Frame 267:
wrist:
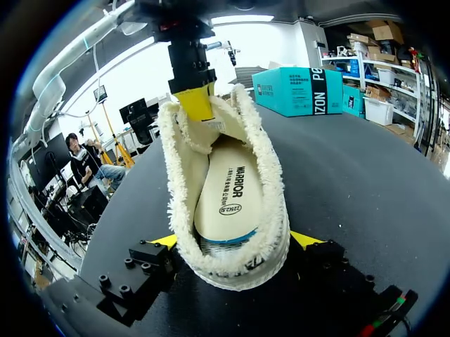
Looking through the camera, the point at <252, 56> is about 2.4 metres away.
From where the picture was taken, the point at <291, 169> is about 0.2 metres away.
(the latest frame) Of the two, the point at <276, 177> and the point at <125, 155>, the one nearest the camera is the point at <276, 177>.
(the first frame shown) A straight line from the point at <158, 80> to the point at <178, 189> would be 3.6 metres long.
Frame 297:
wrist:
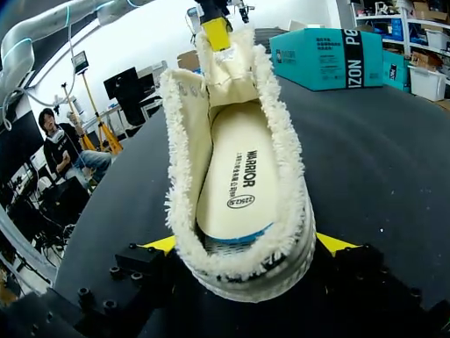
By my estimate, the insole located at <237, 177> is 0.1 metres from the camera.
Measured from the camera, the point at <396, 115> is 0.2 metres away.
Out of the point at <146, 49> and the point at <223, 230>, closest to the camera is the point at <223, 230>.
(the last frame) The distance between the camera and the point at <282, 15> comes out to 2.3 metres.
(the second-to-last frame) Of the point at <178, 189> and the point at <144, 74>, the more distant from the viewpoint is the point at <144, 74>.
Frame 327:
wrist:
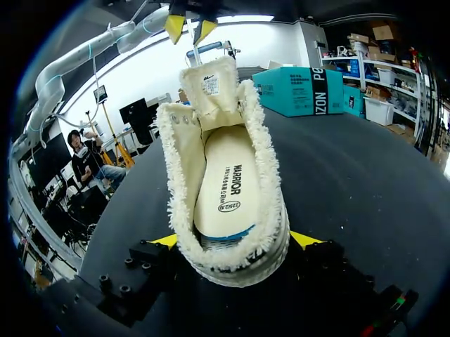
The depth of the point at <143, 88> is 2.4 metres.
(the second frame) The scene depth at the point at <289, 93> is 0.4 metres.
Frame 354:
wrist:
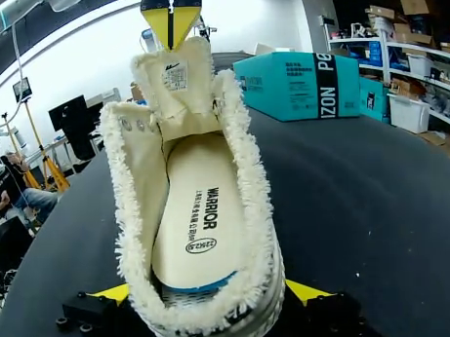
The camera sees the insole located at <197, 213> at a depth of 0.1 metres.
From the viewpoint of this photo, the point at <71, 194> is 0.3 metres away.
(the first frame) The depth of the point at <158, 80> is 2.4 metres.
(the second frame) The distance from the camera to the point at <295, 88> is 0.4 metres.
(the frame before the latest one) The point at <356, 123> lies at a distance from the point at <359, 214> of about 0.4 metres.
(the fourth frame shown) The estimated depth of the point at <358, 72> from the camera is 0.4 metres.
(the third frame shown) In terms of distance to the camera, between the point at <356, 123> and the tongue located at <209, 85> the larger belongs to the point at <356, 123>.
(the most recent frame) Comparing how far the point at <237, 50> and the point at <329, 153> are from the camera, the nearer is the point at <329, 153>.
